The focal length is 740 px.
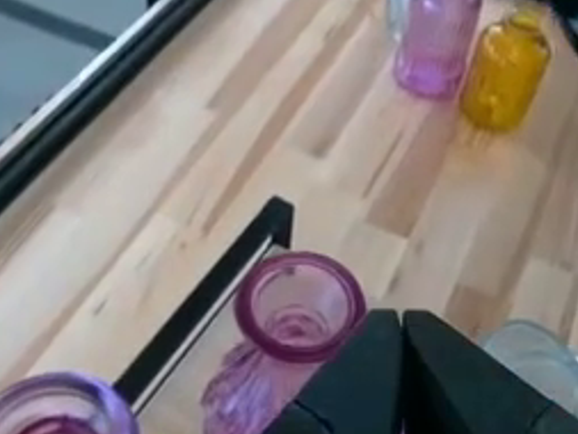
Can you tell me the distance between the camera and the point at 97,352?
0.48 m

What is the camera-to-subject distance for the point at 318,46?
70.0cm

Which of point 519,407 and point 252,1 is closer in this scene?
point 519,407

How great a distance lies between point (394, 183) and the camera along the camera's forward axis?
23.45 inches

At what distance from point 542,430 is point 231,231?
1.614ft

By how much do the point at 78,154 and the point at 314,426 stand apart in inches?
21.83

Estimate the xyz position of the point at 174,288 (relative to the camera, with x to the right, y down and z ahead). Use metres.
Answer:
(-0.078, 0.050, 0.519)

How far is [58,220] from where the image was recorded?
0.55 m

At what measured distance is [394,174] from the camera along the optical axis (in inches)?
23.67

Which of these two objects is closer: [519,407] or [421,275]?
[519,407]

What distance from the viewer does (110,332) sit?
1.624 ft

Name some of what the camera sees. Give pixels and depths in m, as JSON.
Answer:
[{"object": "yellow bottle", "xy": [506, 69], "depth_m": 0.602}, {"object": "pink bottle", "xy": [437, 21], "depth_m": 0.616}]

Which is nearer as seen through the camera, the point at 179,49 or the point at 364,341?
the point at 364,341

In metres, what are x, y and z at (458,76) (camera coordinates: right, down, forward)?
(0.152, -0.126, 0.655)

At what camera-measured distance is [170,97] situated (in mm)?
641

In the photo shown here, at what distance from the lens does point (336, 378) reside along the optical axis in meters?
0.08

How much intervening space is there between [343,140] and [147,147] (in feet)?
0.53

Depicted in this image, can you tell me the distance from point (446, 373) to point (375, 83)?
0.61 m
